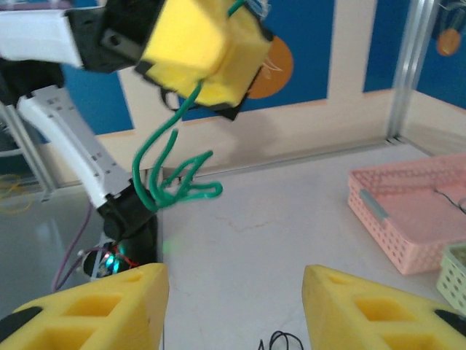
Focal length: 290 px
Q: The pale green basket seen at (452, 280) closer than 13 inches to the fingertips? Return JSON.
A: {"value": false}
